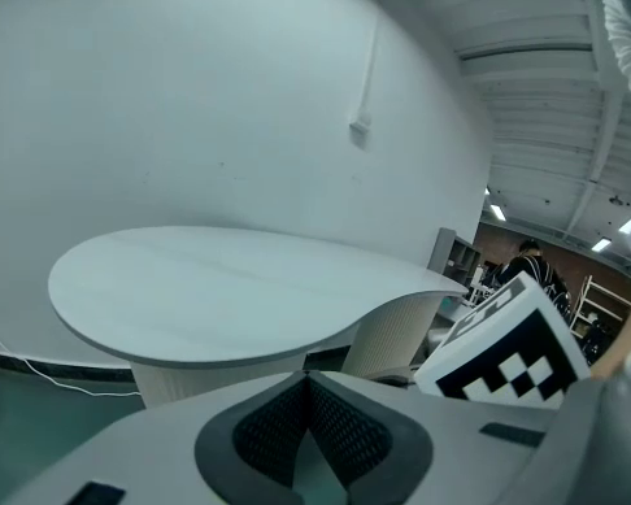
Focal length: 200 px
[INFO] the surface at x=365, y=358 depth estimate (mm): 764
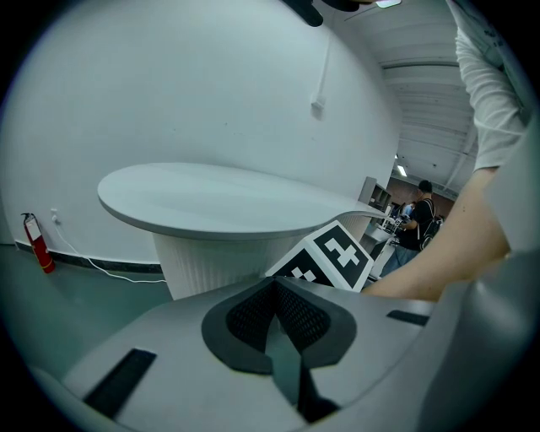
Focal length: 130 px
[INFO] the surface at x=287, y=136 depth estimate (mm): 701
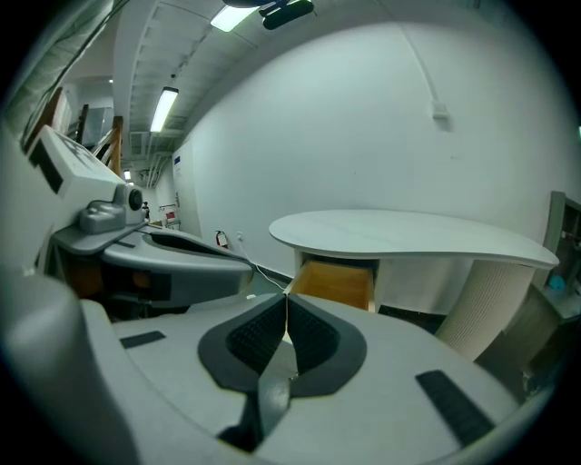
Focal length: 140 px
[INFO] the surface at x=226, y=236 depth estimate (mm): 1772
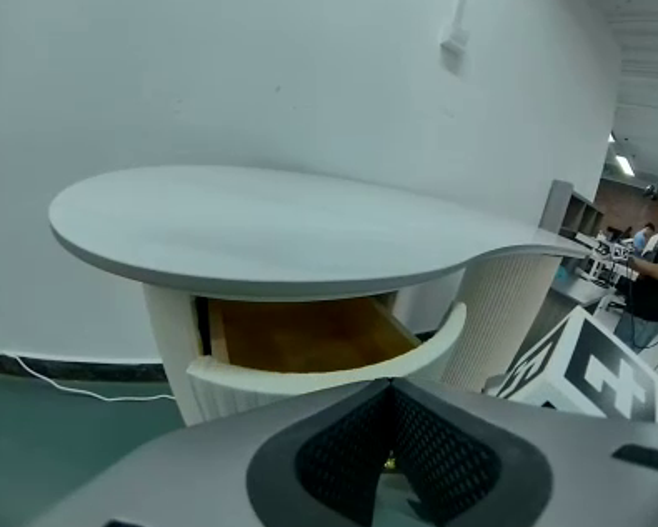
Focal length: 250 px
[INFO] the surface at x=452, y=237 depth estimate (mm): 264
